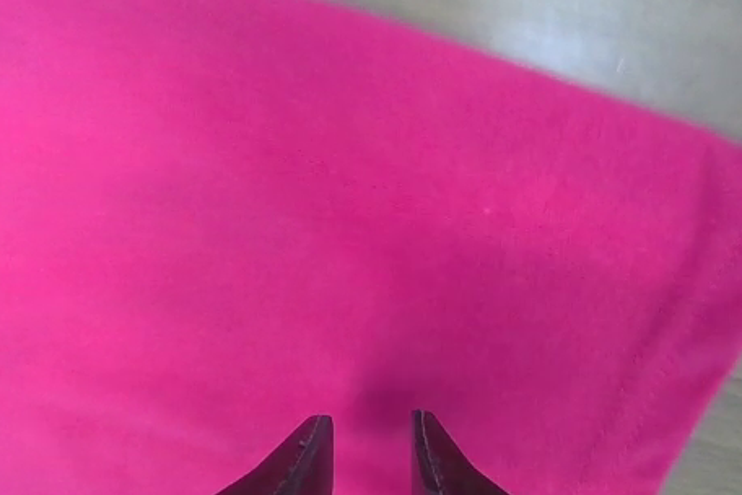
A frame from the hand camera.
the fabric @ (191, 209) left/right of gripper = left
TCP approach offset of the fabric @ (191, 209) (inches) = 1.8
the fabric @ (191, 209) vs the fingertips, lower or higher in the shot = higher
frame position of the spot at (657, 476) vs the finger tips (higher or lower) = lower
